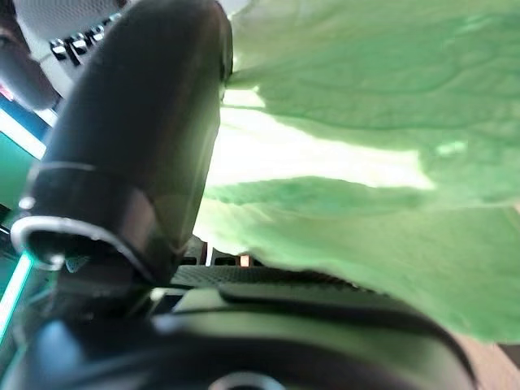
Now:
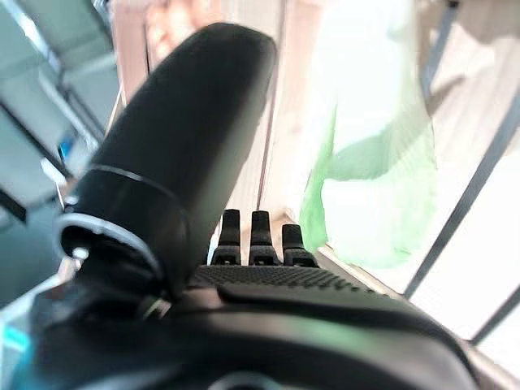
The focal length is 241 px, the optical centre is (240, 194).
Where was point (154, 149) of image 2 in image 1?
on the gripper
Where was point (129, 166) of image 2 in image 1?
on the gripper
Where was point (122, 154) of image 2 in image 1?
on the gripper
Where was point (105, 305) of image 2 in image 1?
on the gripper
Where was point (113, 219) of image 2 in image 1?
on the gripper
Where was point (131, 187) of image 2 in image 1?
on the gripper
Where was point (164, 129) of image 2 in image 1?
on the gripper
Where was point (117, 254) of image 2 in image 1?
on the gripper
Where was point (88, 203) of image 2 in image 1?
on the gripper
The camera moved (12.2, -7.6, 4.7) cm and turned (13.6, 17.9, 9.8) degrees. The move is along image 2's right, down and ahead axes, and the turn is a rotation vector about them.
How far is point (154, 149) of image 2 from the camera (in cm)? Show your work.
Same point in image 1: it moves with the camera, so can't triangulate
Depth by eye ≈ 5.2 cm
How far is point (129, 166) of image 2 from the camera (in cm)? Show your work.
Same point in image 1: it moves with the camera, so can't triangulate
Depth by eye ≈ 4.9 cm
